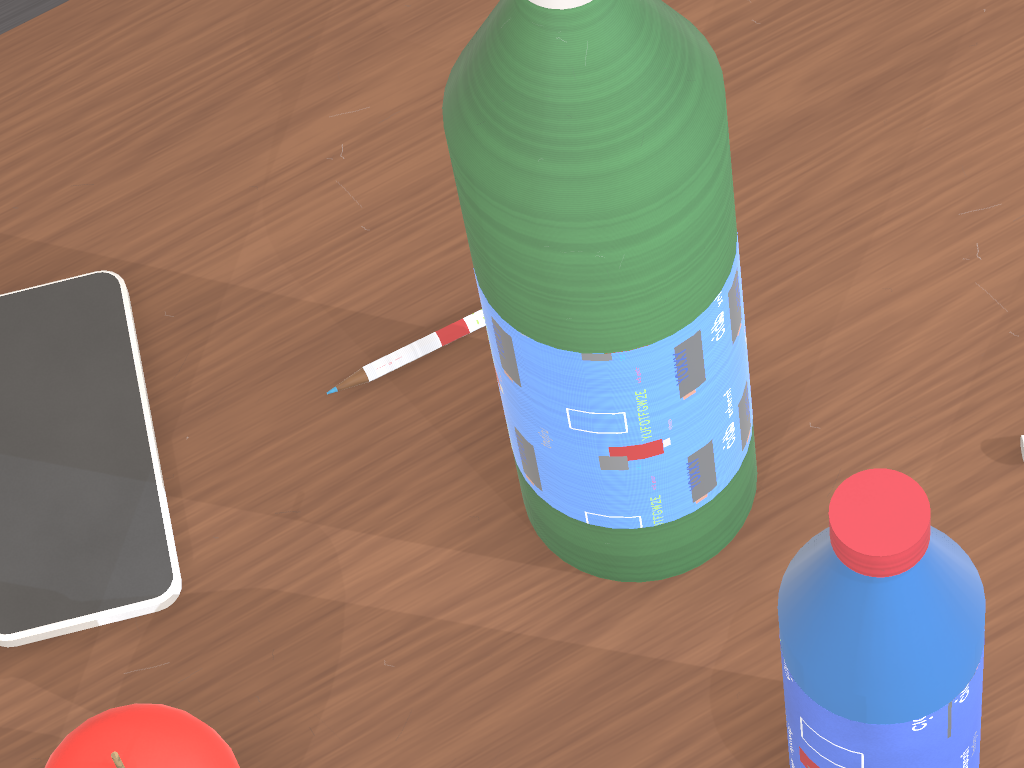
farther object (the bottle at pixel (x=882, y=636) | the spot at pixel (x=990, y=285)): the spot at pixel (x=990, y=285)
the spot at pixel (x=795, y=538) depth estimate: 1.129 m
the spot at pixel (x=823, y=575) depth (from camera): 0.937 m
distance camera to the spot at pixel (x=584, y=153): 0.921 m
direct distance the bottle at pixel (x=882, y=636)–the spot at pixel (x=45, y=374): 0.401 m
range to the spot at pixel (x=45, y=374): 1.194 m
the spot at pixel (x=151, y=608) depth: 1.137 m
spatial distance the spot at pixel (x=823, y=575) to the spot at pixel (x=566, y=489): 0.164 m
